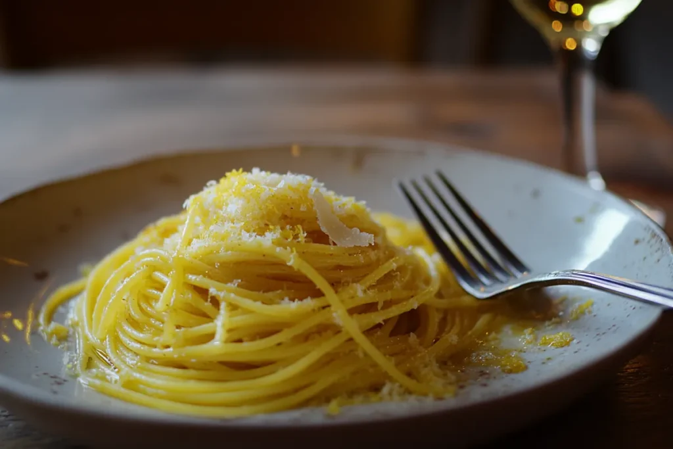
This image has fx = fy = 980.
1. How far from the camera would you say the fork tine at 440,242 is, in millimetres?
Close to 333 millimetres.
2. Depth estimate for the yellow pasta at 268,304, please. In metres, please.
The camera is 0.286 metres from the yellow pasta at 268,304.
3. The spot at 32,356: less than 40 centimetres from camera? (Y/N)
Y
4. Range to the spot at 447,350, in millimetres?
About 284 millimetres.
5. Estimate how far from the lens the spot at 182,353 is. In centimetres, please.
27.4 centimetres, roughly.
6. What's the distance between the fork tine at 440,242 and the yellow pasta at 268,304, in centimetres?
Straight line: 7.4 centimetres.
